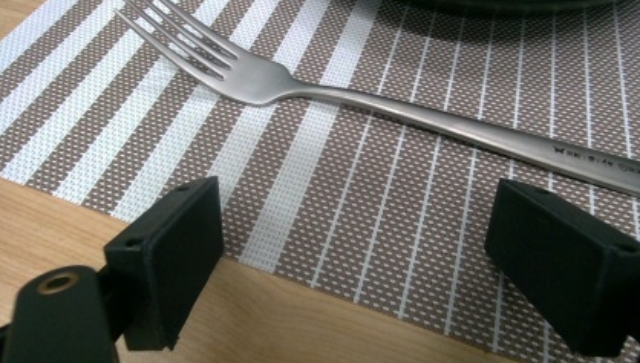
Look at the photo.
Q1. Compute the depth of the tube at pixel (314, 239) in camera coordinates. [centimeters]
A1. no tube in this image

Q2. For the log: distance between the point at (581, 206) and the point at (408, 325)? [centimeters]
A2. 7.0 cm

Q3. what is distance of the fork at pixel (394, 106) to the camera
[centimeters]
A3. 11.8 cm

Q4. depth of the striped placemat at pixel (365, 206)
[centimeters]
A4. 10.7 cm

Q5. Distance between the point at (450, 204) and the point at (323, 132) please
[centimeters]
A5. 5.0 cm

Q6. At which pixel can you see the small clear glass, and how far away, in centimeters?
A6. not in view

